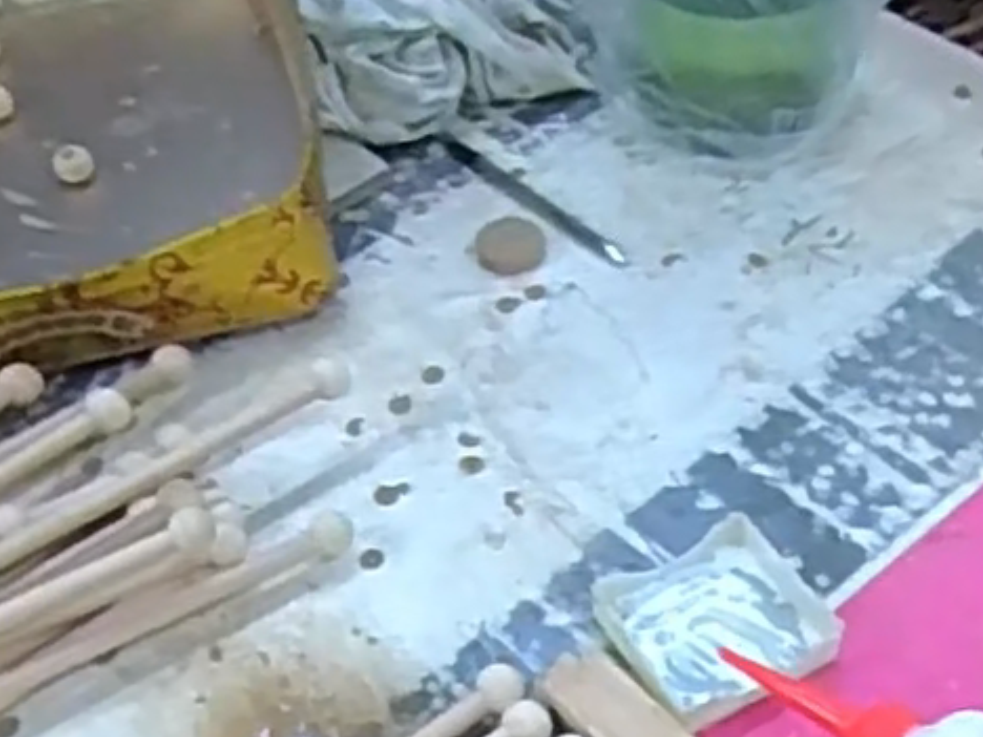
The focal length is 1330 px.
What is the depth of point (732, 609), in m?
0.527
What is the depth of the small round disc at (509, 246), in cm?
69.0
